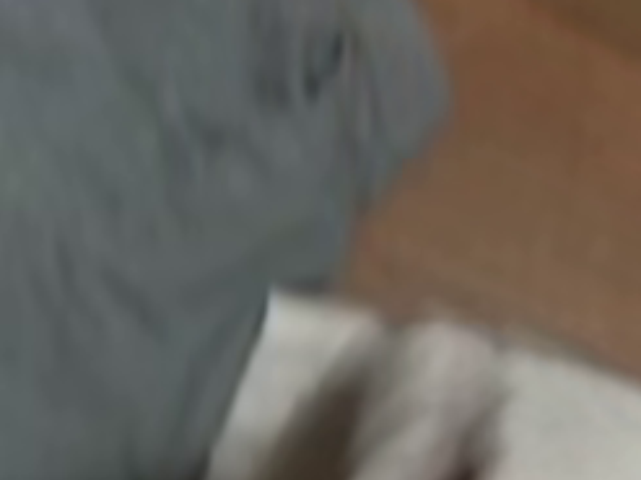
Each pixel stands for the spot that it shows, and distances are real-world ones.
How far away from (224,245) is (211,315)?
0.021 m

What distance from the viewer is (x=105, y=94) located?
0.286 meters

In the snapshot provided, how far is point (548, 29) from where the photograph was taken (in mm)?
389

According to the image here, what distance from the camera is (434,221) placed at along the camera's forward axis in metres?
0.327

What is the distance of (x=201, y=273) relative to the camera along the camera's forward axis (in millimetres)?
255

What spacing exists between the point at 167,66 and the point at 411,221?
0.332 ft

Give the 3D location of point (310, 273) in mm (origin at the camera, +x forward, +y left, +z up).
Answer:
(262, 2, -10)

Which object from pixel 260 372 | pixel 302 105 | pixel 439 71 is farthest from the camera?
pixel 439 71

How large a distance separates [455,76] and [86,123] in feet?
0.511

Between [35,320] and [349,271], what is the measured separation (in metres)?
0.107

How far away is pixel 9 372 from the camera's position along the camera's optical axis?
24.0 cm

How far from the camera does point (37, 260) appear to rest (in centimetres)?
25.6

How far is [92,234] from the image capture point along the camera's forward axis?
261mm

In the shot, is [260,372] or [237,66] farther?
[237,66]

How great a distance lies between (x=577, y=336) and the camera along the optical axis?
31.5cm

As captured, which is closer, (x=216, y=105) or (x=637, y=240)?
(x=216, y=105)

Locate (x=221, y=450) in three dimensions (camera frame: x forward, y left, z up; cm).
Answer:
(23.9, 2.6, -5.8)

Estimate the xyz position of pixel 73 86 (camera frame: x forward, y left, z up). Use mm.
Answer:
(284, 74, 47)

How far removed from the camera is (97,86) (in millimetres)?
287

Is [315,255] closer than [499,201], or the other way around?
[315,255]

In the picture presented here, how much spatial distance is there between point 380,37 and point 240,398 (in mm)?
150

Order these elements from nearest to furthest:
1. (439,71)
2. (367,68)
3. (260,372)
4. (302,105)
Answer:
(260,372) < (302,105) < (367,68) < (439,71)

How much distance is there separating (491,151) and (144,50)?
0.456 ft
